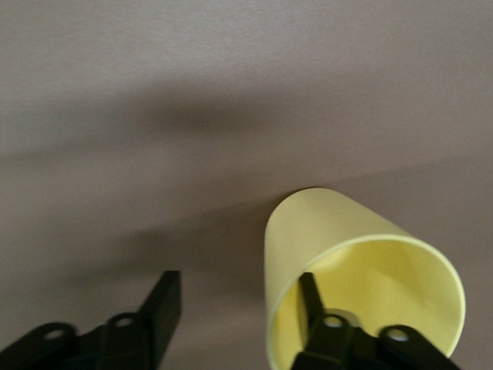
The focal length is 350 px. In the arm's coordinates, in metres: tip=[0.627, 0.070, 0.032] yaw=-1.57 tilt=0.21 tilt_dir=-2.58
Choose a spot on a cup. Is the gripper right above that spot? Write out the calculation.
Cup: at (331, 234)
Spot straight below the gripper: (234, 242)
Gap right in the picture ≈ 0.037 m
Gap up in the picture ≈ 0.036 m
Picture right, in the arm's axes = (cos(yaw), sin(yaw)) = (cos(-1.57), sin(-1.57)) = (0.001, -1.000)
Picture up, in the arm's axes = (-sin(yaw), cos(yaw)) = (1.000, 0.001)
Move = gap right × picture right + gap up × picture up = 0.037 × (0.001, -1.000) + 0.036 × (1.000, 0.001) = (0.036, -0.037) m
Target = tip + move = (0.627, 0.070) + (0.036, -0.037) = (0.663, 0.033) m
Length of the move = √(0.036² + (-0.037)²) = 0.052 m
Lined up (within 0.02 m)? 0.052 ≥ 0.02, so no
